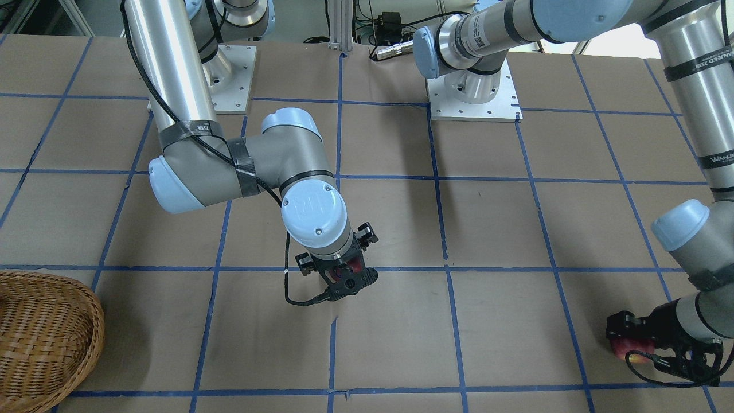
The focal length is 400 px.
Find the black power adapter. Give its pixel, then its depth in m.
(389, 27), 2.234 m
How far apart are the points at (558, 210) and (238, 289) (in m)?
0.75
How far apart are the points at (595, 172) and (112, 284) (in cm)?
113.9
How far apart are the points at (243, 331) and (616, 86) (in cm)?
120.3
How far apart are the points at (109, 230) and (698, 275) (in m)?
1.07
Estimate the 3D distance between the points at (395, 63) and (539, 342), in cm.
82.5
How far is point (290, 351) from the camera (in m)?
0.77
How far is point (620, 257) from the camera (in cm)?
90.1
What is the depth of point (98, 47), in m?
1.15
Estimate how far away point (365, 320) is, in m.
0.80
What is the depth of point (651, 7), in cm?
55.6
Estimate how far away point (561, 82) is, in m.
1.17
